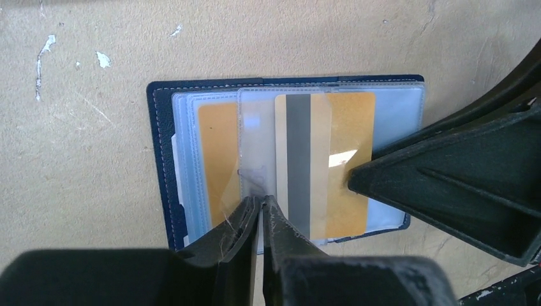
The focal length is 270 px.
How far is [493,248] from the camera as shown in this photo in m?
0.12

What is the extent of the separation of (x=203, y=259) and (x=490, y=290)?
0.920 feet

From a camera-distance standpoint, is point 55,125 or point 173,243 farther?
point 173,243

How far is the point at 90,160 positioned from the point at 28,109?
3.4 centimetres

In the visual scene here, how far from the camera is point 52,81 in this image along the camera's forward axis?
0.409 feet

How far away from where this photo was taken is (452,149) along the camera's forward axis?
0.410 ft

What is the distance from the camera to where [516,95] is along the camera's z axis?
126 mm

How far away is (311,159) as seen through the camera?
151 millimetres

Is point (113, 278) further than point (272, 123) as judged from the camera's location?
No

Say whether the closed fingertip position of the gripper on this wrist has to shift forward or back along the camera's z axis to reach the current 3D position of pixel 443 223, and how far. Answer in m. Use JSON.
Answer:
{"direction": "back", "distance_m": 0.018}

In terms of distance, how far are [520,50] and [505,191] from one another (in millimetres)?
133

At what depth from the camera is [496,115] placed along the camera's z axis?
11.5 cm

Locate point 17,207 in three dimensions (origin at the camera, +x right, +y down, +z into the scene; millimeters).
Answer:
(-125, 25, 132)

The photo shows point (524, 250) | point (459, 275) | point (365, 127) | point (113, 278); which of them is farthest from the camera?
point (459, 275)

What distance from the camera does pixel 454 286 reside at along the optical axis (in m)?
0.22

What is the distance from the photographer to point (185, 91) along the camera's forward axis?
13.7 centimetres

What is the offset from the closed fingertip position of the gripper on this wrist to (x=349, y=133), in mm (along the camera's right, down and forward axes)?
(49, -37, 2)

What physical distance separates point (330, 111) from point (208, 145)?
0.07 meters

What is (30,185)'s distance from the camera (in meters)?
0.13

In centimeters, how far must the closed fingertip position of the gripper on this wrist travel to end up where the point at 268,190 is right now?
0.8

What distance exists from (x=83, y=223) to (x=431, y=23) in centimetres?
23.0

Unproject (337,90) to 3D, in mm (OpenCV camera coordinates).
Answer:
(33, -35, 147)

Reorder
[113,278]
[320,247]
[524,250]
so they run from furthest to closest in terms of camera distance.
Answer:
[320,247] → [524,250] → [113,278]

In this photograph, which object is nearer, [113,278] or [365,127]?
[113,278]

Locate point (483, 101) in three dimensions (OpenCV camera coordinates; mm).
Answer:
(105, -27, 136)

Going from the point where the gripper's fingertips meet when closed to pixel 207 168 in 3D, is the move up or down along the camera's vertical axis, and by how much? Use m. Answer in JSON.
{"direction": "up", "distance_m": 0.018}

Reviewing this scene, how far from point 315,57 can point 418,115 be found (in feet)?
0.24
